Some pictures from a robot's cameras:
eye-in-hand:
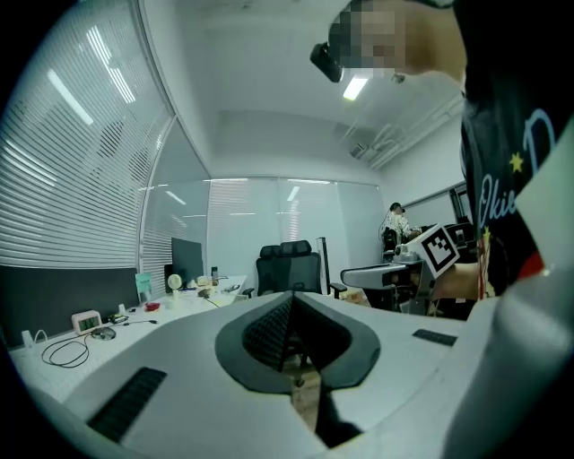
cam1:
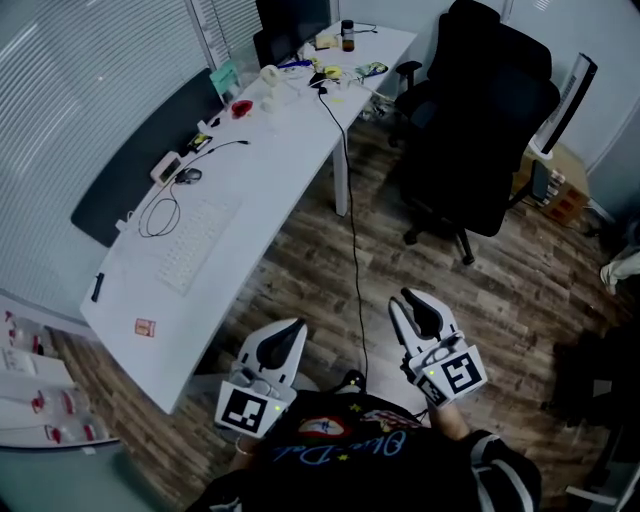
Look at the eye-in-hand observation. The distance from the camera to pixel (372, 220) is 2.70 m.
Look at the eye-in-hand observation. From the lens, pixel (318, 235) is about 2.36 m away.
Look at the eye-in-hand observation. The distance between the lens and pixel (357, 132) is 2.70 m.
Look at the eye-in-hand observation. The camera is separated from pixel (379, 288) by 0.17 m.
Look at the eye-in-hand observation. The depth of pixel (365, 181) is 2.87 m.
